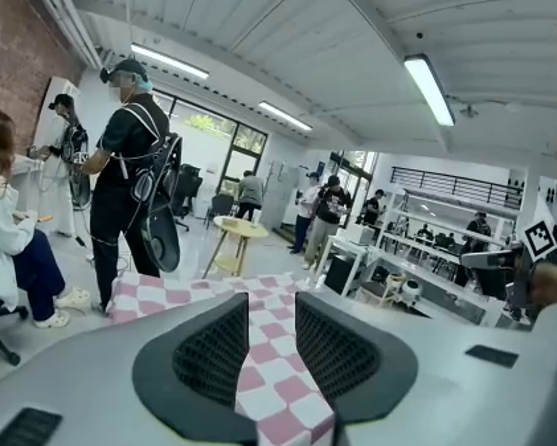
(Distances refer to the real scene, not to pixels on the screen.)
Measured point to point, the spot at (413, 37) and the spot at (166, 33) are 10.8 feet apart.
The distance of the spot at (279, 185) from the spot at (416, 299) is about 15.5 feet.
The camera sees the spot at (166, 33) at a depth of 6.4 feet.
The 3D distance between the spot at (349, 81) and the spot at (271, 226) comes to 15.7 feet.
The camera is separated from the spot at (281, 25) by 5.8 feet.
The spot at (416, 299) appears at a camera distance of 10.6 feet.
